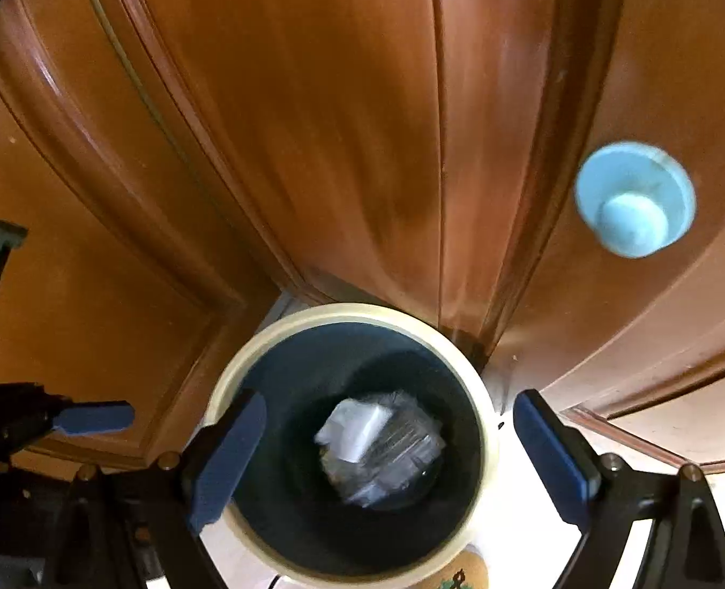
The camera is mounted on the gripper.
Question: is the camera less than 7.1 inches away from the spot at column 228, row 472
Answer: Yep.

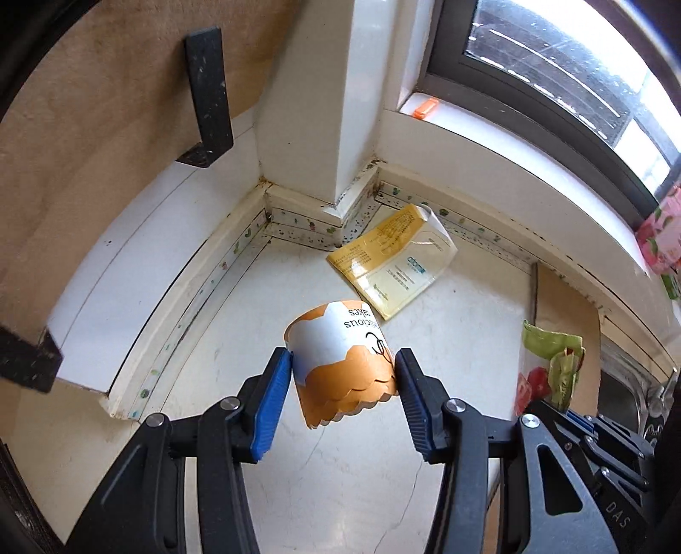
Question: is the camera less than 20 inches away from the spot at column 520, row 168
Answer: Yep.

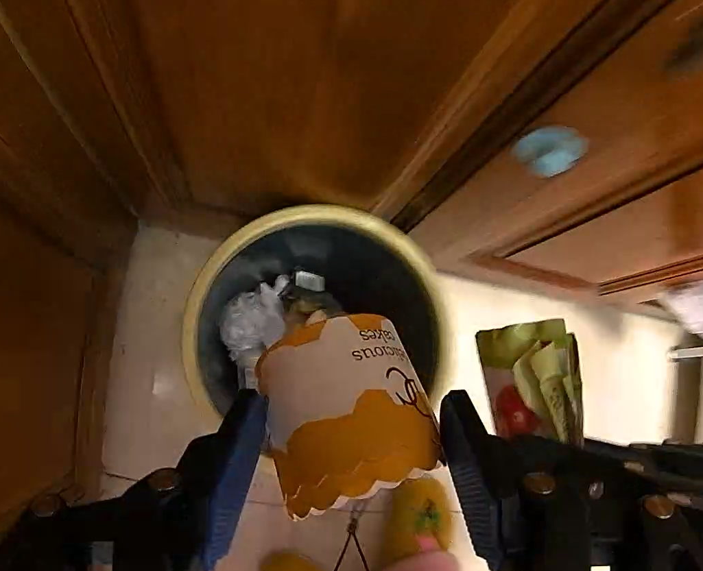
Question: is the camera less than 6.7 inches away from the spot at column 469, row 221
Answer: Nope.

